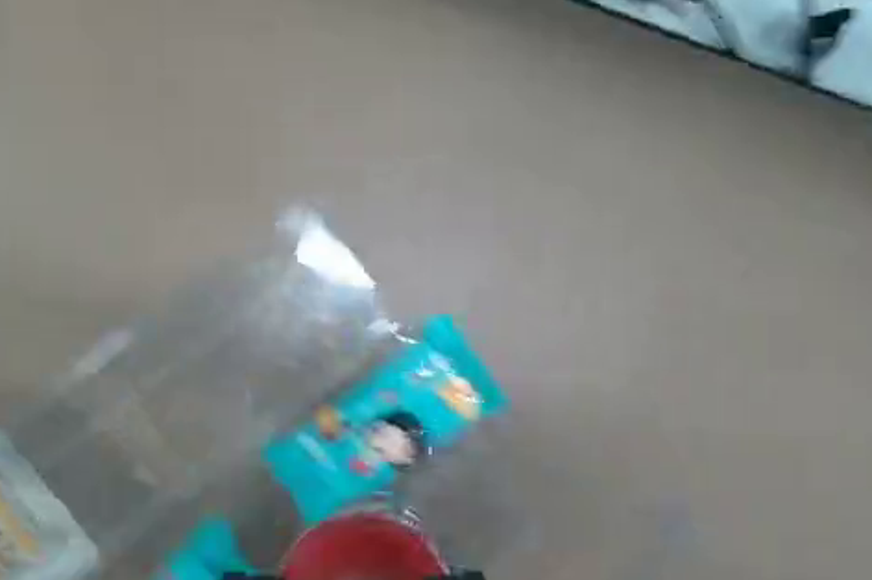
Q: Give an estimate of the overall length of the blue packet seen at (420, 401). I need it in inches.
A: Around 5 inches.
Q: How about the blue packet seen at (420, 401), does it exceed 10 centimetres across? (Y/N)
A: N.
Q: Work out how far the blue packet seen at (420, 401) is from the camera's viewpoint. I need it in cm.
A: Around 36 centimetres.
